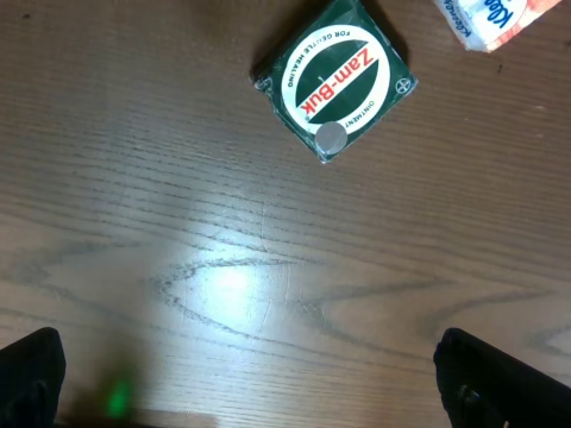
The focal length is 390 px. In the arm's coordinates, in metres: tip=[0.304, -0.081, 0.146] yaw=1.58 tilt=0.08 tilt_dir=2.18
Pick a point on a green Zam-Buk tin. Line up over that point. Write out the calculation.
Green Zam-Buk tin: pixel (334, 82)
Where the gripper would land: (230, 166)
Offset right in the image ≈ 0.053 m
Offset up in the image ≈ 0.053 m
Image right, in the arm's axes = (cos(yaw), sin(yaw)) = (cos(1.58), sin(1.58)) = (-0.009, 1.000)
Image up, in the arm's axes = (-sin(yaw), cos(yaw)) = (-1.000, -0.009)
Move = offset right × image right + offset up × image up = 0.053 × (-0.009, 1.000) + 0.053 × (-1.000, -0.009) = (-0.053, 0.053) m
Goal = tip + move = (0.304, -0.081) + (-0.053, 0.053) = (0.251, -0.028) m
Distance to move = √((-0.053)² + 0.053²) = 0.075 m
Lined up before the move (within 0.02 m)? 0.075 ≥ 0.02, so no
